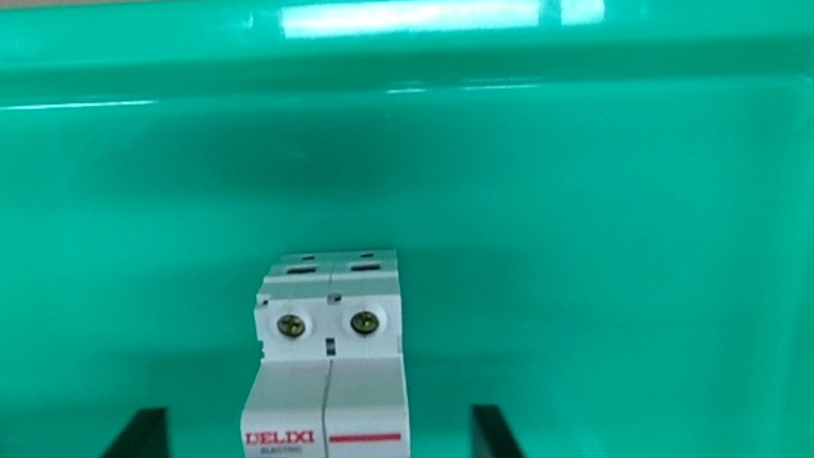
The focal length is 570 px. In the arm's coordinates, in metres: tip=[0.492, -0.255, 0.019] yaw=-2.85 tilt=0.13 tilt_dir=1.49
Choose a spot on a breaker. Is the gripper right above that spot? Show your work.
Breaker: pixel (326, 417)
Going straight down, the gripper lands at: (319, 421)
Gap right in the picture ≈ 0.006 m
Gap up in the picture ≈ 0.026 m
Picture right, in the arm's axes = (cos(yaw), sin(yaw)) = (cos(-2.85), sin(-2.85)) = (-0.958, -0.287)
Picture up, in the arm's axes = (-sin(yaw), cos(yaw)) = (0.287, -0.958)
Move = gap right × picture right + gap up × picture up = 0.006 × (-0.958, -0.287) + 0.026 × (0.287, -0.958) = (0.002, -0.027) m
New position = tip + move = (0.492, -0.255) + (0.002, -0.027) = (0.494, -0.282) m
Length of the move = √(0.002² + (-0.027)²) = 0.027 m
Lined up (within 0.02 m)? 0.027 ≥ 0.02, so no
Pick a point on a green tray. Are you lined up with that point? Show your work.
Green tray: pixel (583, 159)
Going straight down, the gripper lands at: (319, 421)
Gap right in the picture ≈ 0.078 m
Gap up in the picture ≈ 0.072 m
Picture right, in the arm's axes = (cos(yaw), sin(yaw)) = (cos(-2.85), sin(-2.85)) = (-0.958, -0.287)
Picture up, in the arm's axes = (-sin(yaw), cos(yaw)) = (0.287, -0.958)
Move = gap right × picture right + gap up × picture up = 0.078 × (-0.958, -0.287) + 0.072 × (0.287, -0.958) = (-0.054, -0.091) m
New position = tip + move = (0.492, -0.255) + (-0.054, -0.091) = (0.438, -0.346) m
Length of the move = √((-0.054)² + (-0.091)²) = 0.106 m
Lined up (within 0.02 m)? 0.106 ≥ 0.02, so no
